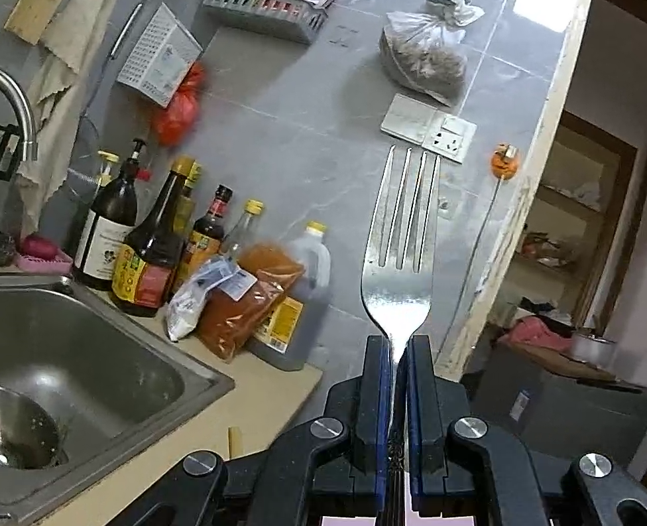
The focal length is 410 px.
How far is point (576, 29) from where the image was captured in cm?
67.2

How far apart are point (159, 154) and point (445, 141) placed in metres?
0.585

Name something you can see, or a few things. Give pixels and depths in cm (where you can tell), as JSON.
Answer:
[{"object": "metal bowl", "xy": [2, 427]}, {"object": "sauce bottles", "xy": [152, 248], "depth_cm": 60.6}, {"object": "fork", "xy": [398, 248], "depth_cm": 14.1}]

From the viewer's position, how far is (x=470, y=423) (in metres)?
0.076

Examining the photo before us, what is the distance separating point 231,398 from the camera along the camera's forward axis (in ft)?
1.642

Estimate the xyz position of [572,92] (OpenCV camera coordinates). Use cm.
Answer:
(131.4, -92.6, 175.5)

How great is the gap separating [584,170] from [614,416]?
4.806 feet

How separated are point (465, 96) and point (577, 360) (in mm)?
1129

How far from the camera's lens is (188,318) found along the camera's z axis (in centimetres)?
61.0

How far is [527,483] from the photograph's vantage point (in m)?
0.057

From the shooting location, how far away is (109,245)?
616 millimetres

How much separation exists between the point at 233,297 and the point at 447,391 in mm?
575

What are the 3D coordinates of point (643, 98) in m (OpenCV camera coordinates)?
(1.642, -0.866, 1.512)

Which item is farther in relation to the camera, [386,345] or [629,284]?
[629,284]

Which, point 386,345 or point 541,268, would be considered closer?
point 386,345

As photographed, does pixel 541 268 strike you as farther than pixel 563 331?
Yes

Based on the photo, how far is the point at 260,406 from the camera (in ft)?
1.692

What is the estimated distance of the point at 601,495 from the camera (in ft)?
0.163
